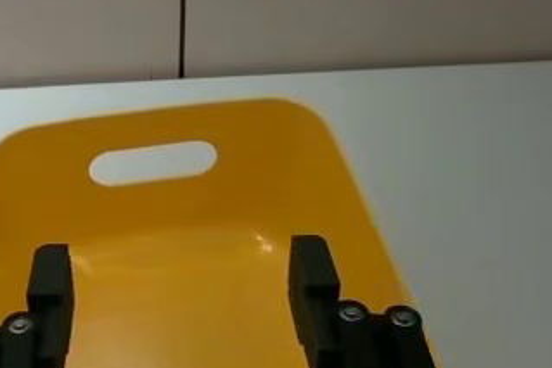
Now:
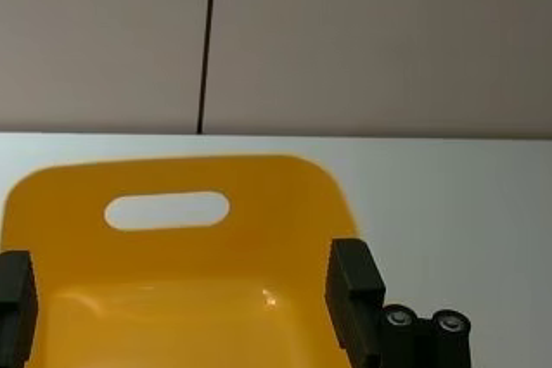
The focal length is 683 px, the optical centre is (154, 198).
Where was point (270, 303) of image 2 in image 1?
[266, 249]
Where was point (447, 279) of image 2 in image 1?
[442, 211]
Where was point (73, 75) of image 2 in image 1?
[46, 24]
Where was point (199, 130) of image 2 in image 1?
[181, 70]
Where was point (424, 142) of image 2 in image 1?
[413, 70]
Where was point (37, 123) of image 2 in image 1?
[12, 77]
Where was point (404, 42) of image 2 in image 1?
out of view
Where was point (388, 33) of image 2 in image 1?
out of view
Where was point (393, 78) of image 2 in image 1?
[379, 6]
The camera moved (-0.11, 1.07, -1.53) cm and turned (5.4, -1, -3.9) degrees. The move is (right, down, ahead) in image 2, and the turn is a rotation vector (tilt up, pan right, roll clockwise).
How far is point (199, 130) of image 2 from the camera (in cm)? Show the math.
Match in image 1: (181, 70)
Lens distortion: small
With the camera's turn undone = (181, 70) rotated by (-5.4, 1, 3.9) degrees = (199, 138)
Shift in y = 138 - 130 = 8 px, too small to triangulate
Estimated depth ≈ 63.0 cm
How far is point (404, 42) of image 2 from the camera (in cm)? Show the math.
Match in image 1: out of view, so can't triangulate
Estimated depth ≈ 54.4 cm
